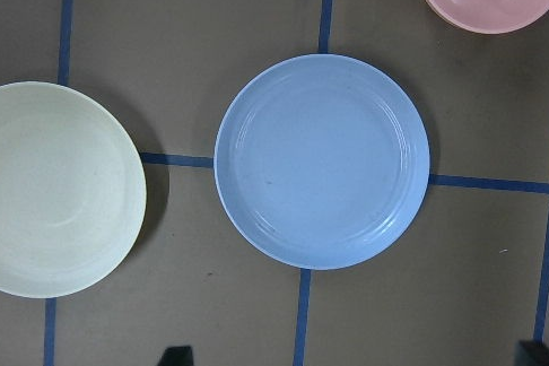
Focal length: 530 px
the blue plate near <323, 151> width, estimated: 202 mm
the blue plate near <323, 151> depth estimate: 508 mm
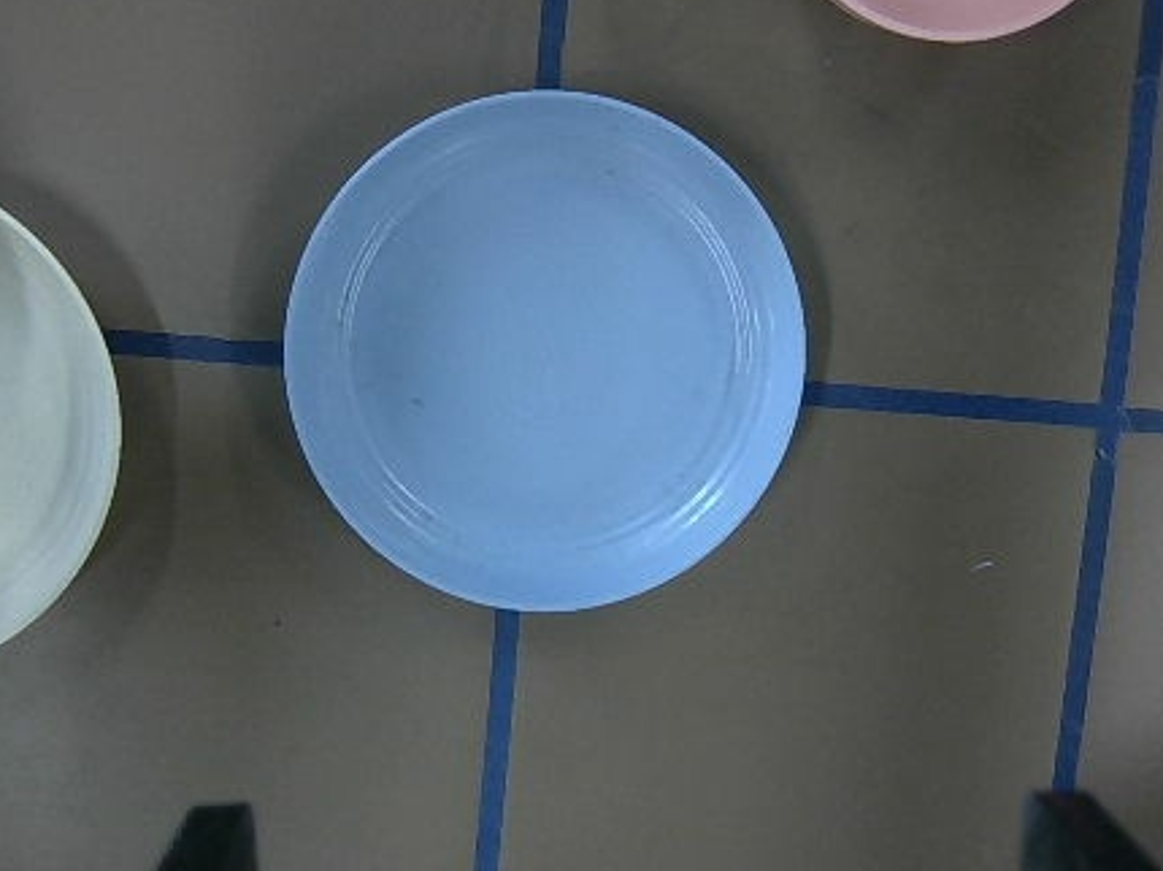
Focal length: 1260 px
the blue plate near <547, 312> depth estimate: 503 mm
